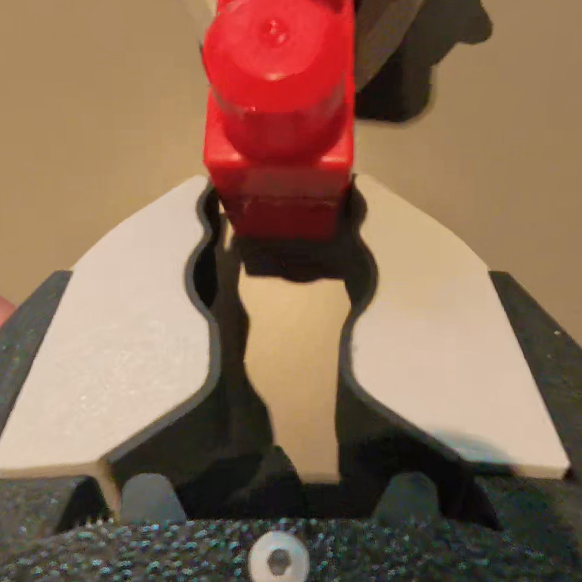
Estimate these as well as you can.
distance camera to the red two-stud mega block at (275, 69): 0.079 meters
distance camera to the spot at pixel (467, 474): 0.065 meters
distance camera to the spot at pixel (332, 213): 0.124 meters
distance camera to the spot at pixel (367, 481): 0.144 meters
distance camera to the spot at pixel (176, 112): 0.163 meters
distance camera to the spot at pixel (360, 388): 0.073 meters
